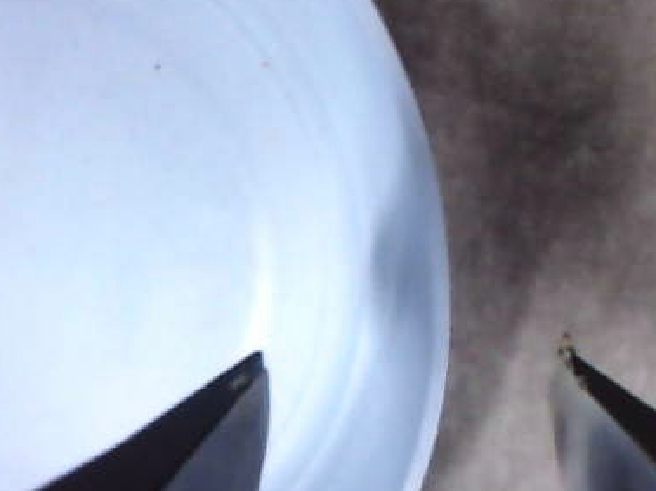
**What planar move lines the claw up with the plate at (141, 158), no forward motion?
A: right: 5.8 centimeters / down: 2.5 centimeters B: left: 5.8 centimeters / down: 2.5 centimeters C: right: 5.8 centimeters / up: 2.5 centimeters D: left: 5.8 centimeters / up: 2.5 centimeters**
D

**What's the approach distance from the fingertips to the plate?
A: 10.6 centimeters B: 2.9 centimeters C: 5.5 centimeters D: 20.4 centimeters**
C

